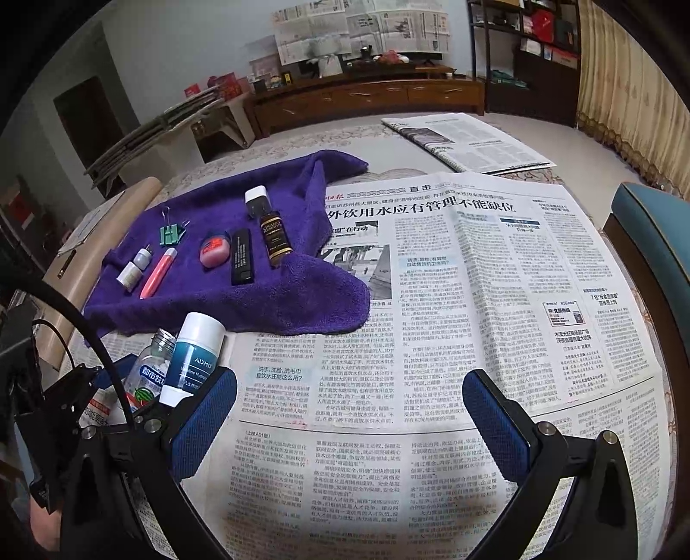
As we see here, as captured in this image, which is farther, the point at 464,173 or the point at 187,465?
the point at 464,173

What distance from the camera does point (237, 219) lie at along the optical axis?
299 mm

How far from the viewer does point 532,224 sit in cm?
22.0

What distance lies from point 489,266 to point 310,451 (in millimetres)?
191

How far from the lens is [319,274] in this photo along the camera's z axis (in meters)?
0.184

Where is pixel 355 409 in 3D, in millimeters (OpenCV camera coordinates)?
(3, 71, 155)

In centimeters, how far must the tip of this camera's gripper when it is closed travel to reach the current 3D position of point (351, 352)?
4.9

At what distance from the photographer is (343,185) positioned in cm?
30.8

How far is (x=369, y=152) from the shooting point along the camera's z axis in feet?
1.183

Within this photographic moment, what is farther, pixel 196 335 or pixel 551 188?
pixel 551 188

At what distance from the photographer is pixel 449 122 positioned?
40.7 centimetres

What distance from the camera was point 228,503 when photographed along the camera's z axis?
122 mm

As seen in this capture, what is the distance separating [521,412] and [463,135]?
1.467 ft

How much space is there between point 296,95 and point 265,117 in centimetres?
30.7

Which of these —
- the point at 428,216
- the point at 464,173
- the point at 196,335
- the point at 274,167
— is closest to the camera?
the point at 196,335

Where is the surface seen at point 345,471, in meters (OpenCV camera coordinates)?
(-0.003, 0.104, 0.132)

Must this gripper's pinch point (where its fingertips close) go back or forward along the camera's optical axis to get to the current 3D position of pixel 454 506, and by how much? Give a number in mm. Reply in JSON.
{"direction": "back", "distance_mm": 23}

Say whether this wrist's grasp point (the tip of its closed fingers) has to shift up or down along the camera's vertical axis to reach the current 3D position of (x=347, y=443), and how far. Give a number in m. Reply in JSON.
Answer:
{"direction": "down", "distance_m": 0.053}

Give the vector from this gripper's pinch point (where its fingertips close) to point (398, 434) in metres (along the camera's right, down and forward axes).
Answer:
(0.028, 0.047, 0.011)

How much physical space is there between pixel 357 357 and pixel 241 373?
3.47 inches

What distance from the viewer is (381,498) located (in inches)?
4.66

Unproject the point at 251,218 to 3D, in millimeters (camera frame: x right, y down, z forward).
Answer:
(-117, -90, 292)

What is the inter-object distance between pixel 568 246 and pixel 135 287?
51.0 cm

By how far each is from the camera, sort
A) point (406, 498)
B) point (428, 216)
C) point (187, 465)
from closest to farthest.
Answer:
point (187, 465) → point (406, 498) → point (428, 216)

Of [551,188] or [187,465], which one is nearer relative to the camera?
[187,465]

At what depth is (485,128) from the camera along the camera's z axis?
1.243 feet

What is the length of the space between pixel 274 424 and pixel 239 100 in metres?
2.243
